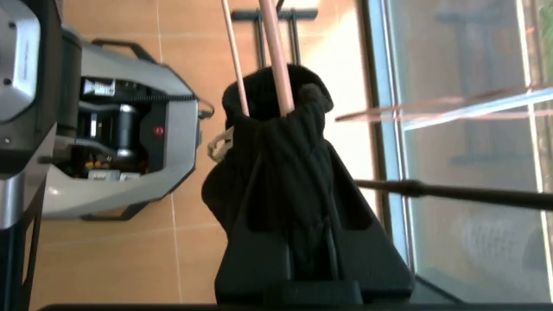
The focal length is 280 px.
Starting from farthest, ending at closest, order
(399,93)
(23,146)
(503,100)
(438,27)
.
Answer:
(399,93), (438,27), (503,100), (23,146)

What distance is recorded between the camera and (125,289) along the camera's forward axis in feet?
3.697

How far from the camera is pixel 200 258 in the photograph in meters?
1.182

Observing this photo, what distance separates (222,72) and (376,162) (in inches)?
32.59

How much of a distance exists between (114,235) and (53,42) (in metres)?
0.994

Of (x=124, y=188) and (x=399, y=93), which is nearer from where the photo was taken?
(x=124, y=188)

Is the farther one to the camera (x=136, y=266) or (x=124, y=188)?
(x=136, y=266)

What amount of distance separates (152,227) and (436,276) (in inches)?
47.79

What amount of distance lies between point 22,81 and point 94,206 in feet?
2.272

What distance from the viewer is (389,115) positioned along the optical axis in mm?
1301

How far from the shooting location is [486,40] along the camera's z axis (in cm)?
87.4

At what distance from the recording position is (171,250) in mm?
1161

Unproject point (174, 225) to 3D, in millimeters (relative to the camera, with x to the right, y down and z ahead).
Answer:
(-418, 297, 1164)

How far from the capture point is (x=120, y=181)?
89.3cm

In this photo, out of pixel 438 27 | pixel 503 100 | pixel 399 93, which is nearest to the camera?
pixel 503 100

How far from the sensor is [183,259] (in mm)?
1169

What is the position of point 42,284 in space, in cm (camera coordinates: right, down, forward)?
(-90.1, 50.5, 107.2)

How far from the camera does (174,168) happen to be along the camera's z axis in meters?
0.932

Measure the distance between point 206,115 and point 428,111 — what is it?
2.926 feet

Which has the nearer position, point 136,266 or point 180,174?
point 180,174

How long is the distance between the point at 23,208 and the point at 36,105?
0.374 feet

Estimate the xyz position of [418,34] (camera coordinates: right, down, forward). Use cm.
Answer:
(60.7, -50.8, 115.6)

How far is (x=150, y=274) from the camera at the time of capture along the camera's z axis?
1.145 meters
